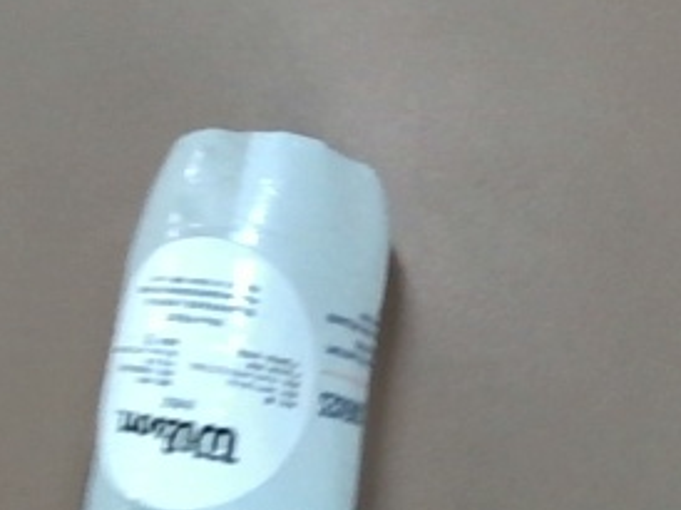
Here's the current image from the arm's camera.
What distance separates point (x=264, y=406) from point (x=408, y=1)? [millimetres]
168 millimetres.
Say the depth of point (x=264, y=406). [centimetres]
24.5 centimetres.
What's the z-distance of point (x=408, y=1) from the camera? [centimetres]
34.3 centimetres.
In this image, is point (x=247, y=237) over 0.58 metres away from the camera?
No.
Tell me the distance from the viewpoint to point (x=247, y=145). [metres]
0.266 metres.
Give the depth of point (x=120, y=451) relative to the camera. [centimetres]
24.9 centimetres.
